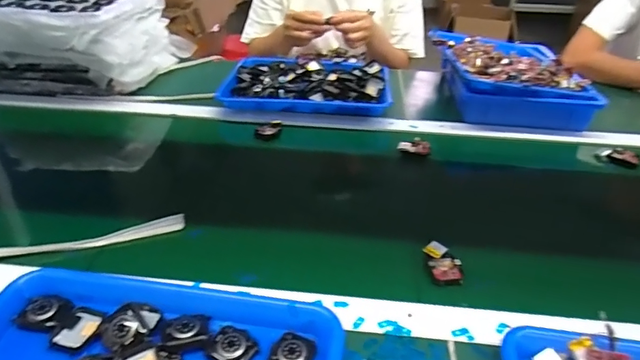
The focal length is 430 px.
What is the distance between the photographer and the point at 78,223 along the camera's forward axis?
1.136 meters

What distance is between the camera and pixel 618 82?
3.190 ft

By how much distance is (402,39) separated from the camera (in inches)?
43.03

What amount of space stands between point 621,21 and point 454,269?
0.861 meters

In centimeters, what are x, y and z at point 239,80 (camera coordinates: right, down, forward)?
(-15.9, -19.8, 85.0)

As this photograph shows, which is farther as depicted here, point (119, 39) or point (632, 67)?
point (632, 67)

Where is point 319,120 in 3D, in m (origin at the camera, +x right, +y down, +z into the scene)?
(-0.001, -0.108, 0.773)

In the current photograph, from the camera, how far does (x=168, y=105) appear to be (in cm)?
81.5

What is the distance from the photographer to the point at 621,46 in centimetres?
107.5

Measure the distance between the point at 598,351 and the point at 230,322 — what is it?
0.333 m

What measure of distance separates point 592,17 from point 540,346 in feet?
3.041

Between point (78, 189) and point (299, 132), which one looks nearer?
point (299, 132)

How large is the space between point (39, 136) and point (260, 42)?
21.08 inches

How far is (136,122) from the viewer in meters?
0.896

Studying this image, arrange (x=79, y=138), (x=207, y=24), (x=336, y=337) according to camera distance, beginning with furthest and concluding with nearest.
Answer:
(x=207, y=24)
(x=79, y=138)
(x=336, y=337)

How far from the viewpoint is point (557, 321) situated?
40.5 cm

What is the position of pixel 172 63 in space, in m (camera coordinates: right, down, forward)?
(-0.324, -0.255, 0.940)

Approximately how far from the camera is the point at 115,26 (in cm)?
78.4

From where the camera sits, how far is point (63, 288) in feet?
1.422

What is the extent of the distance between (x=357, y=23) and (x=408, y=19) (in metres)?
0.225

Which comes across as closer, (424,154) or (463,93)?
(424,154)

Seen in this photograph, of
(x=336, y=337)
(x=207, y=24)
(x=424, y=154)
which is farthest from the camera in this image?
(x=207, y=24)

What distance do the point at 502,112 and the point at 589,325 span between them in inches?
17.99
